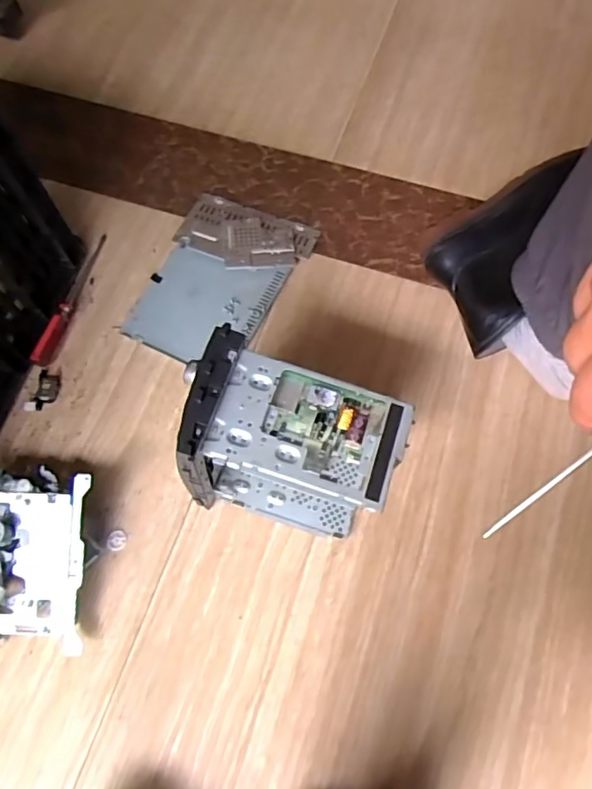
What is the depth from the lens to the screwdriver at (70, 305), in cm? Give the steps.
Opposite edges: (106, 234), (36, 366)
True size across the line of sight ≈ 19.1 cm
Apparent size = √((106 − 36)² + (366 − 234)²) = 149 px
Focal length ≈ 560 px
Distance = focal length × true size ÷ apparent size = 560 × 19.1 ÷ 149 = 71.8 cm
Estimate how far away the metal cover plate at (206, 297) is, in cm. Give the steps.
Opposite edges: (120, 331), (292, 269)
True size across the line of sight ≈ 23.2 cm
Apparent size = √((292 − 120)² + (331 − 269)²) = 183 px
Distance = focal length × true size ÷ apparent size = 560 × 23.2 ÷ 183 = 71.0 cm
